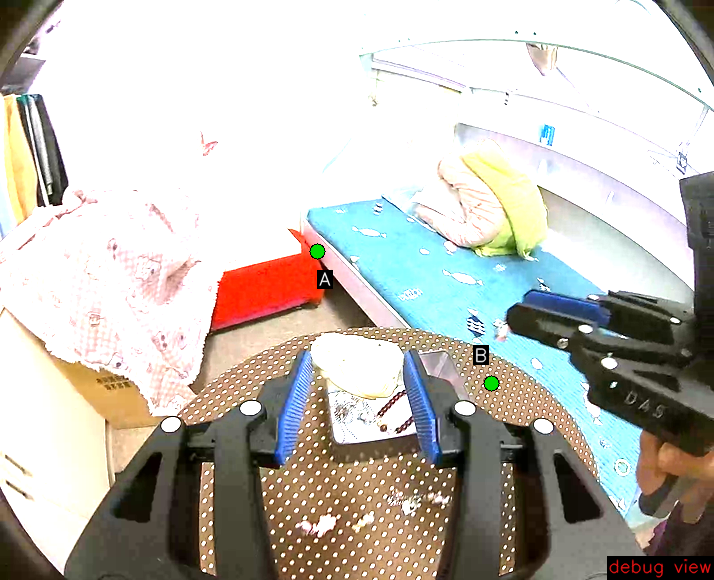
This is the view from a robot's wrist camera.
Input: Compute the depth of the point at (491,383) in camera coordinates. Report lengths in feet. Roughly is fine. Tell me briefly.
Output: Roughly 1 ft.
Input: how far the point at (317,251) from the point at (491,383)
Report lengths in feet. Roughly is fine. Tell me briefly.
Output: 4 ft or so.
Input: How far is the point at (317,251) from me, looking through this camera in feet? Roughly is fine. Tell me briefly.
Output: I'd say 5 ft.
